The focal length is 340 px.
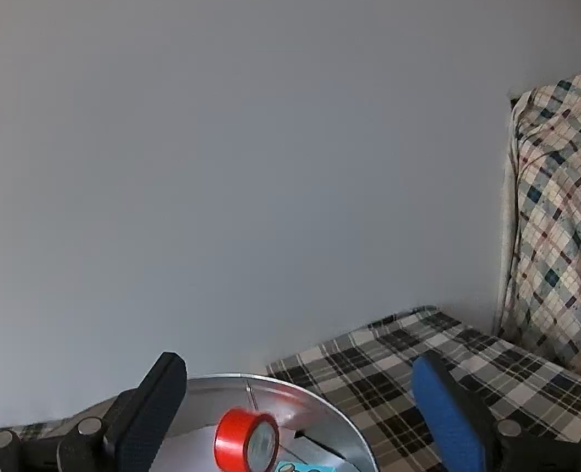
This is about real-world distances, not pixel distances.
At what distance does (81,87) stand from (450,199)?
491 millimetres

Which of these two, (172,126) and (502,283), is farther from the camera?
(502,283)

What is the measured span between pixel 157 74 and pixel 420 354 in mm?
423

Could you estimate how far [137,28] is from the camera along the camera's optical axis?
303 mm

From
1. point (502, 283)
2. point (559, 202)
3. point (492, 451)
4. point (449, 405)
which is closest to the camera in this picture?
point (492, 451)

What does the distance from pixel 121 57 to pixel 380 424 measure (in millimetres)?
448

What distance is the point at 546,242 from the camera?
0.410m

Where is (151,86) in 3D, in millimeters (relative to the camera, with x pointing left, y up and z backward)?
(150, 165, -319)

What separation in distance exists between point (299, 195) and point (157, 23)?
0.869 ft

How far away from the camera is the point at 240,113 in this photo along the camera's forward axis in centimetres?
35.1

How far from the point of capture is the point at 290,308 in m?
0.388

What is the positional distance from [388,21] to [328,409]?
0.465 meters

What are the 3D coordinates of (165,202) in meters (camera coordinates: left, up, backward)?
(0.132, 0.037, -0.339)

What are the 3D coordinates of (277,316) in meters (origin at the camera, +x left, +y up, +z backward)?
(0.016, -0.093, -0.384)

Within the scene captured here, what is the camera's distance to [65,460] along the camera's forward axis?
0.049 metres

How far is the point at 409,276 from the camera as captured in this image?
43.2 centimetres

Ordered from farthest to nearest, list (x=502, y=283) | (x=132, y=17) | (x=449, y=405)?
(x=502, y=283) → (x=132, y=17) → (x=449, y=405)

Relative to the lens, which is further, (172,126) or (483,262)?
(483,262)

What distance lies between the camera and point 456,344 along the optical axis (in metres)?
0.335

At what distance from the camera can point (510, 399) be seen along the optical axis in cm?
22.1

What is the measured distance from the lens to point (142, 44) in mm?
308

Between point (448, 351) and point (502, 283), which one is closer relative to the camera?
point (448, 351)

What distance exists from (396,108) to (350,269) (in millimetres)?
218
